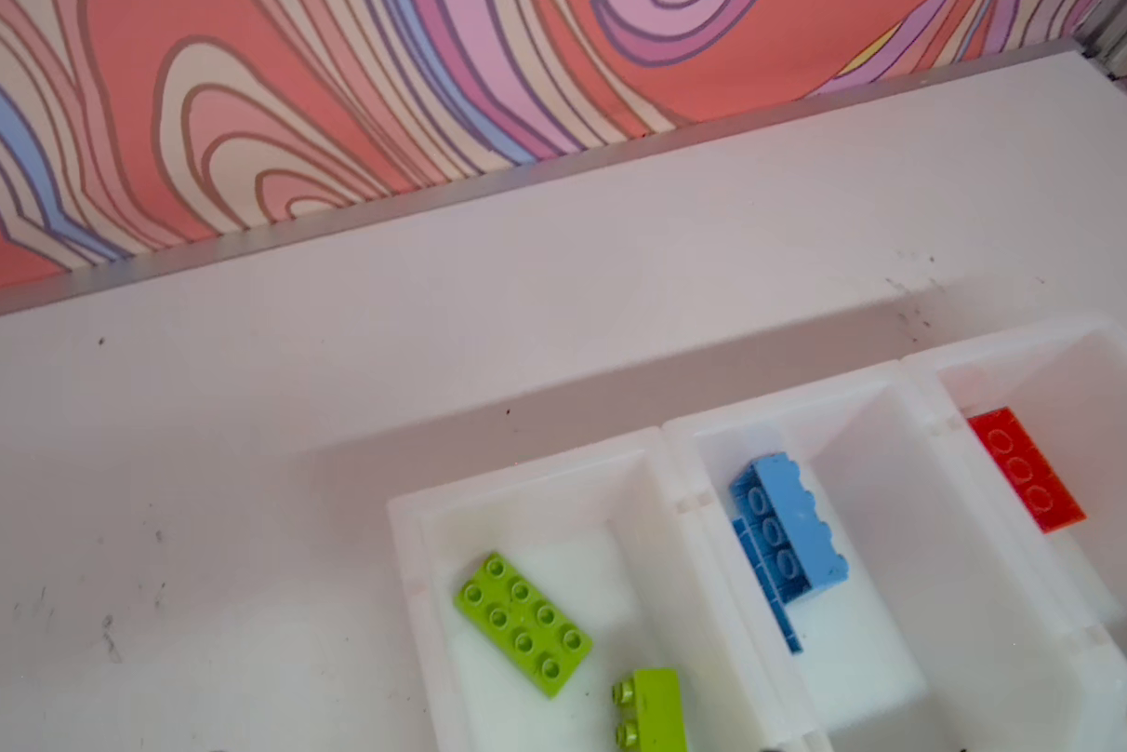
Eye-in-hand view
**Question:** If I put my fingers on the right side of the blue lego at (788,546), from the camera's view, are they between the blue lego at (788,546) and the green brick at (503,604)? Return JSON.
**Answer:** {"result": "no"}

**Question:** If this picture were rotated 180 degrees, would the blue lego at (788,546) end up to the left or right of the green brick at (503,604)? Return JSON.
**Answer:** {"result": "left"}

